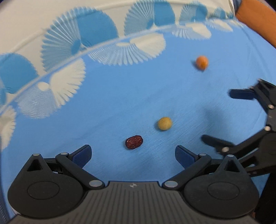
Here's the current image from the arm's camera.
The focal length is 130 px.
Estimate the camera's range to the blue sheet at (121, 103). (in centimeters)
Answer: 27.7 centimeters.
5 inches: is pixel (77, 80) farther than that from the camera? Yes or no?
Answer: Yes.
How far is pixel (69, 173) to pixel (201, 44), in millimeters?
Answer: 515 millimeters.
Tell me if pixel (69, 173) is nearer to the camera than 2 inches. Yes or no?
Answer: No.
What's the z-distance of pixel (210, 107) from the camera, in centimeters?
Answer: 24.7 centimeters.
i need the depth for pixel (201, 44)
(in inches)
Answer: 14.7 inches.
